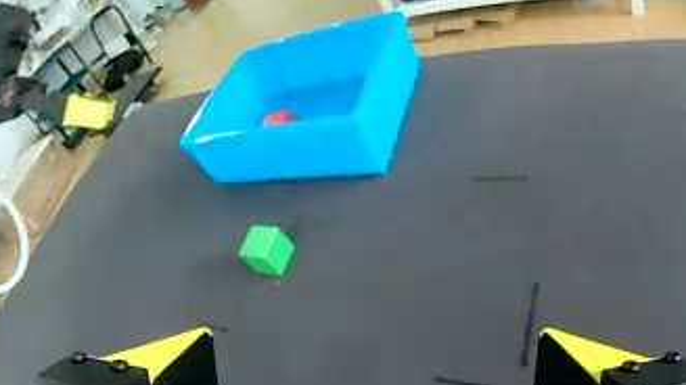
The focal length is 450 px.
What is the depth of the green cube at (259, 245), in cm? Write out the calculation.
True size ≈ 4.7 cm
Opposite edges: (242, 237), (291, 261)
Apparent size = √((291 − 242)² + (261 − 237)²) = 55 px
Distance from the camera = focal length × true size / apparent size = 450 × 4.7 / 55 = 38.5 cm
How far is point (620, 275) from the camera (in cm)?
25.5
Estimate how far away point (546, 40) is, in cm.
160.9
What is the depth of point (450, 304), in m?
0.292
